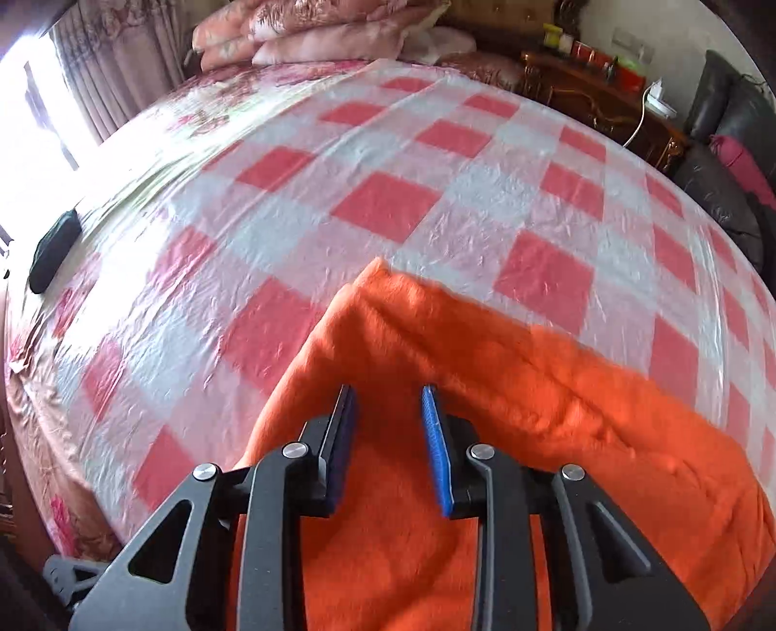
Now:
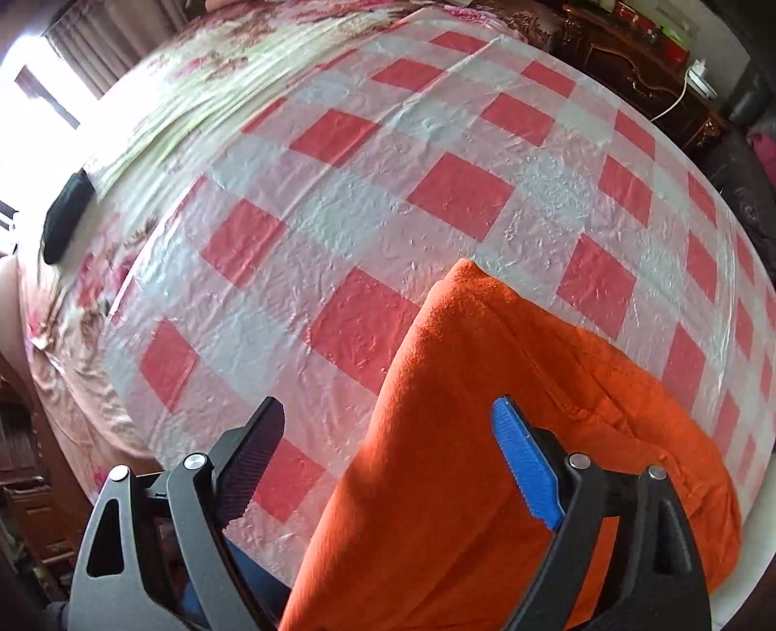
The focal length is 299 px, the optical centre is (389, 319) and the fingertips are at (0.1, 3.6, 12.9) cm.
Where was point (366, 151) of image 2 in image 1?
[300, 176]
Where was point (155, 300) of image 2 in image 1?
[103, 317]
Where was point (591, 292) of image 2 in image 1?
[538, 286]
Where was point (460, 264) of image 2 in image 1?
[372, 263]
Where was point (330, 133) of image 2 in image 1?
[271, 165]
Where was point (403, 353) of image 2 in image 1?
[299, 356]
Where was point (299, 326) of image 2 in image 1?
[213, 335]
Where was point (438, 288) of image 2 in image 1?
[344, 289]
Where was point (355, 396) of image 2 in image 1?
[256, 405]
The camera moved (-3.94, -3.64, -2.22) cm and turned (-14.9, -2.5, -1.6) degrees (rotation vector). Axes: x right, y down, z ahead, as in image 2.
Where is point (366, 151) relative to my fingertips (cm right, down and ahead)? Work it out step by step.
Same point in image 1: (300, 176)
Lens distortion: significant, but it mostly cancels in the depth
Without the rotation = (300, 176) rotated by (14.9, 2.5, 1.6) degrees = (305, 64)
Disparity in y = 64 − 151 = -87 px
Pixels from centre = 64 − 319 = -255 px
Depth = (focal length × move down − pixels from centre × move ahead) ÷ disparity = (299 × (-3.64) − (-255) × (-2.22)) ÷ (-87) = (-1088.36 − 566.1) ÷ (-87) = -1654.46 ÷ (-87) = 19.0 cm
Right of the camera ≈ -1.6 cm
Down from the camera ≈ -12.1 cm
Offset = (right, down, depth) − fingertips = (-1.6, -12.1, 19.0) − (0.1, 3.6, 12.9) = (-1.7, -15.7, 6.1) cm
Is that point where the fingertips would close? no
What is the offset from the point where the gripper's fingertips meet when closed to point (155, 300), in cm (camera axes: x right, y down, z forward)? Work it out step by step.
Same point in image 1: (103, 317)
Lens distortion: significant, but it mostly cancels in the depth
Without the rotation = (103, 317) rotated by (14.9, 2.5, 1.6) degrees = (118, 231)
Disparity in y = 231 − 300 = -69 px
Pixels from centre = 231 − 319 = -88 px
Depth = (focal length × move down − pixels from centre × move ahead) ÷ disparity = (299 × (-3.64) − (-88) × (-2.22)) ÷ (-69) = (-1088.36 − 195.36) ÷ (-69) = -1283.72 ÷ (-69) = 18.6 cm
Right of the camera ≈ -18.9 cm
Down from the camera ≈ -1.6 cm
Offset = (right, down, depth) − fingertips = (-18.9, -1.6, 18.6) − (0.1, 3.6, 12.9) = (-19.0, -5.2, 5.7) cm
Is that point where the fingertips would close? no
